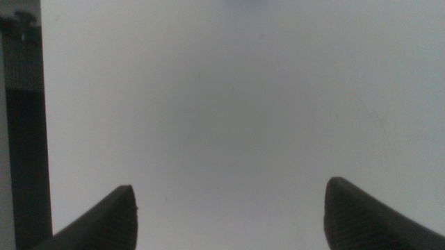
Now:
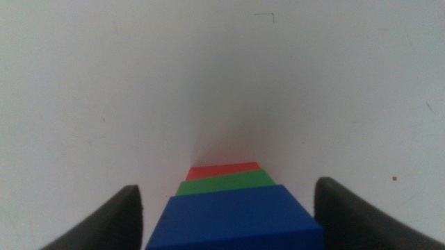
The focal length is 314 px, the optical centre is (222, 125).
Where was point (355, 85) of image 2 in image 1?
out of view
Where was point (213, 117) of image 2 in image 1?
out of view
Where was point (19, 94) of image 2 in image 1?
[419, 19]
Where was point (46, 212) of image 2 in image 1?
[429, 109]
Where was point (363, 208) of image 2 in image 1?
on the gripper
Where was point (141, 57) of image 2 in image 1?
out of view
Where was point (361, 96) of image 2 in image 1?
out of view
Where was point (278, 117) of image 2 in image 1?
out of view
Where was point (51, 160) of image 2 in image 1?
[439, 69]
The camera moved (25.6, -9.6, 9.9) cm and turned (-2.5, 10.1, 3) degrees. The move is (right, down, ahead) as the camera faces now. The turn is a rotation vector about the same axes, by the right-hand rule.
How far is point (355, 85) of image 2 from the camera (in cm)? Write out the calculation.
Match in image 1: out of view, so can't triangulate
Depth: about 23.4 cm
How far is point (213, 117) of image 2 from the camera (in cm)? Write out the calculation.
Match in image 1: out of view, so can't triangulate
Depth: about 22.0 cm
